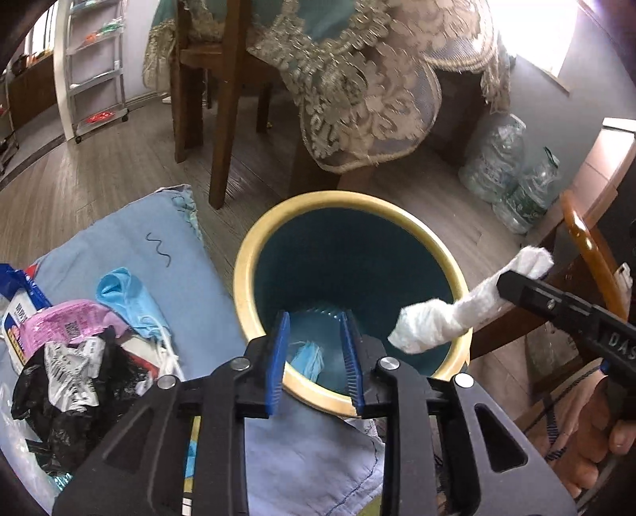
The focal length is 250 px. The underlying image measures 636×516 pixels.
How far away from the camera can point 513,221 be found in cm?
91.7

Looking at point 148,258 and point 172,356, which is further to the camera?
point 148,258

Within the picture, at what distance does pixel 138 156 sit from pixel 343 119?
2.850 feet

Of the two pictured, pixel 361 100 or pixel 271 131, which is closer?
pixel 361 100

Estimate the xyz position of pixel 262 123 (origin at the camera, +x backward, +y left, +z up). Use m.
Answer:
(-0.888, 0.220, 0.567)

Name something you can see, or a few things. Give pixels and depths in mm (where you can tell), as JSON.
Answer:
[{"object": "blue cloth", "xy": [131, 246], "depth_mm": 223}, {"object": "wooden chair", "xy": [223, 99], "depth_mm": 396}, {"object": "blue glove", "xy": [127, 297], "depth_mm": 154}, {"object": "rolled white tissue", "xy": [445, 317], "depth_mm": 150}, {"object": "lace cloth", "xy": [370, 91]}, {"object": "blue face mask", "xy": [308, 357]}]

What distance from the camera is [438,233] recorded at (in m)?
0.751

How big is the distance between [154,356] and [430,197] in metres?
0.994

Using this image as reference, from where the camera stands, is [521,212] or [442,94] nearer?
[521,212]

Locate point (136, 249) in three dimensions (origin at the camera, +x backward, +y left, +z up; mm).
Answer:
(-222, 201, 12)

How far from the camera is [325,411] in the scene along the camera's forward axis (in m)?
0.159

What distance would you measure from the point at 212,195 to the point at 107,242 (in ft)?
1.318

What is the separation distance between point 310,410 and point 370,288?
26.3 centimetres

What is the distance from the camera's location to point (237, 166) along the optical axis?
2.445 ft

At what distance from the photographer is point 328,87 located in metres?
0.235

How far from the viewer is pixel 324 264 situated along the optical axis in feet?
1.242

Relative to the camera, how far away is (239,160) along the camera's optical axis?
2.519ft

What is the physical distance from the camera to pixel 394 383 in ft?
0.221
